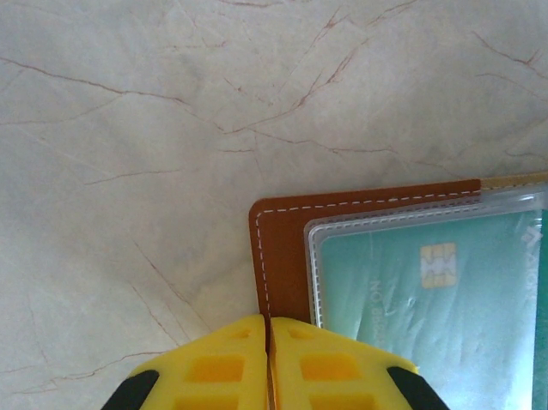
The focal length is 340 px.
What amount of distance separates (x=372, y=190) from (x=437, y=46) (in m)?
0.037

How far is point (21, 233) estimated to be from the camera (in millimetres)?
84

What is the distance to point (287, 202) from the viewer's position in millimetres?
85

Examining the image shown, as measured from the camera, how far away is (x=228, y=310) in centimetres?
9.2

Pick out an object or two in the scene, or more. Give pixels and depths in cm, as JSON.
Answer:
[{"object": "teal card", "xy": [429, 299], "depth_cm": 8.6}]

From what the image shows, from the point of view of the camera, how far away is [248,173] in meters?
0.084

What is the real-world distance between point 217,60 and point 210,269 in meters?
0.052

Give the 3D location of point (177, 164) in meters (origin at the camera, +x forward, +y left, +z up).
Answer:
(0.082, 0.024, 0.010)

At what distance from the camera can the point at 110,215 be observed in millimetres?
84

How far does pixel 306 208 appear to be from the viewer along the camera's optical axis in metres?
0.085

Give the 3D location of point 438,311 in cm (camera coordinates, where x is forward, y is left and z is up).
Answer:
(8.7, -4.2, -2.8)

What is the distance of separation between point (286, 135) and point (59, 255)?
0.066 m

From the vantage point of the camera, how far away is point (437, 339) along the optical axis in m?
0.088

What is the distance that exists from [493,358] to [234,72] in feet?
0.329

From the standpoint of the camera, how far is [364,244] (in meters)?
0.083
